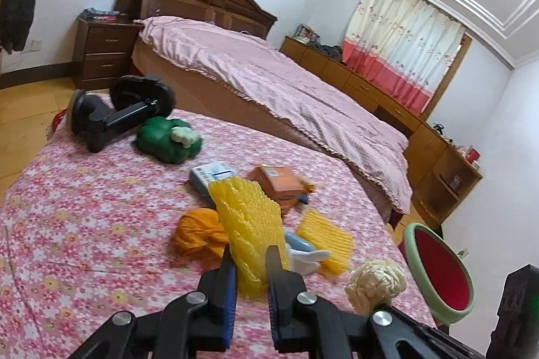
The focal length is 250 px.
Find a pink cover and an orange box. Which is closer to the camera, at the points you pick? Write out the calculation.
Pink cover: pixel (186, 50), depth ≈ 124.3 cm
Orange box: pixel (281, 185), depth ≈ 27.9 cm
Compare the depths: 27.9 < 124.3
Answer: orange box
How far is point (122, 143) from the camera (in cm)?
29.2
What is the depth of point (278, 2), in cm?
251.8
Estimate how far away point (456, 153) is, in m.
1.99
